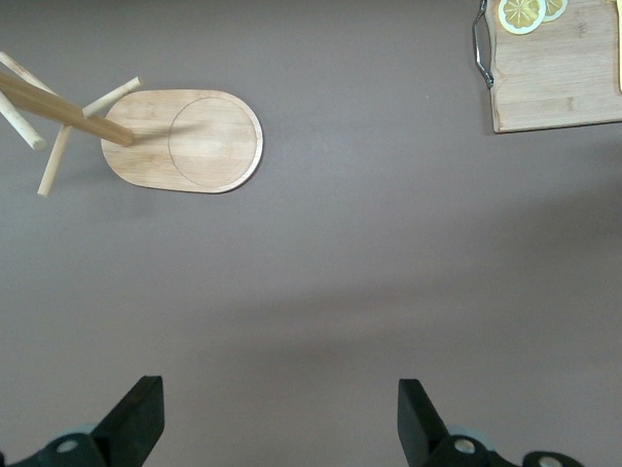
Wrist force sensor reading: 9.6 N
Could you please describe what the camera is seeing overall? The camera looks down on a plain grey surface with a wooden stand with pegs at the upper left and a wooden board with a metal handle at the upper right. Lemon slices appear at the top of the board. Two dark gripper fingers reach in from the bottom edge.
Where along the depth axis is the spot at (281, 159), counting from the camera? It's about 54.2 centimeters away.
What's the depth of the rack at pixel (196, 139) in this frame? It's roughly 53.3 centimeters from the lens.
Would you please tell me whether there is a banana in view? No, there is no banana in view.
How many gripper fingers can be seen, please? Two gripper fingers.
The spot at (365, 290) closer than 70 centimeters to the lens? yes
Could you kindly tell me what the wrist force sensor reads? The wrist force sensor reads 9.6 N.
